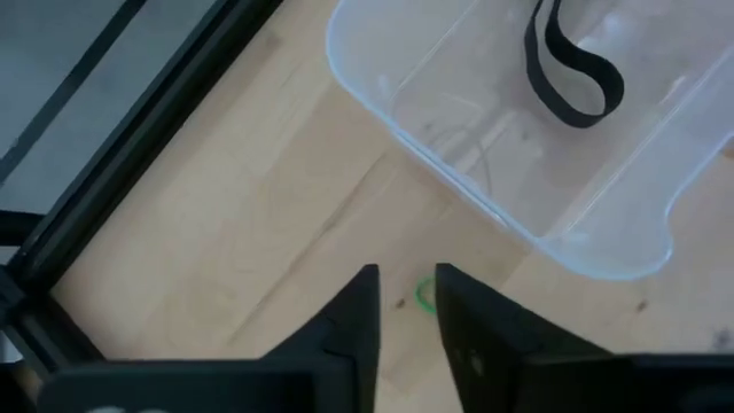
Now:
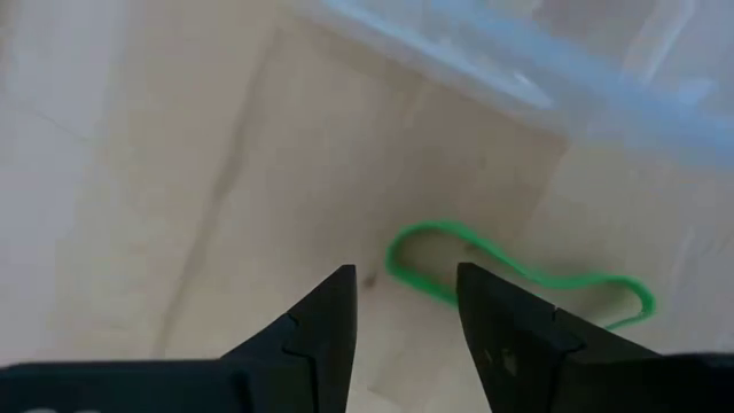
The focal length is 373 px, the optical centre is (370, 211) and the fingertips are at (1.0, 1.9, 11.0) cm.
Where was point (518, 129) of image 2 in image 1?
[500, 238]
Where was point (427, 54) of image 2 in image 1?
[455, 185]
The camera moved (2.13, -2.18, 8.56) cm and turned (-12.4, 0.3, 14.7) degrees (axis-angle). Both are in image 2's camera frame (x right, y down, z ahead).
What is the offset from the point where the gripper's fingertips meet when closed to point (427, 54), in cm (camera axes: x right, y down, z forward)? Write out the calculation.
Match in image 1: (455, 185)
Lens distortion: small
Corrected for the turn = (455, 185) rotated by (12.4, -0.3, -14.7) degrees = (436, 80)
Shift in y = 80 - 54 = 26 px
Pixels from centre = 80 - 211 = -131 px
Depth = (focal length * move down - pixels from centre * move ahead) / shift = (373 * (-2.18) - (-131) * 8.56) / 26 = (-813.14 - (-1121.36)) / 26 = 308.22 / 26 = 11.9 cm
Right of the camera = (x - centre x) * depth / focal length = (427 - 370) * 11.9 / 373 = 1.8 cm
Down from the camera = (y - centre y) * depth / focal length = (54 - 211) * 11.9 / 373 = -5.0 cm
Offset = (right, down, depth) - fingertips = (1.8, -5.0, 11.9) - (1.0, 1.9, 11.0) = (0.8, -6.9, 0.9) cm
Would closing now pinch that exact spot? no
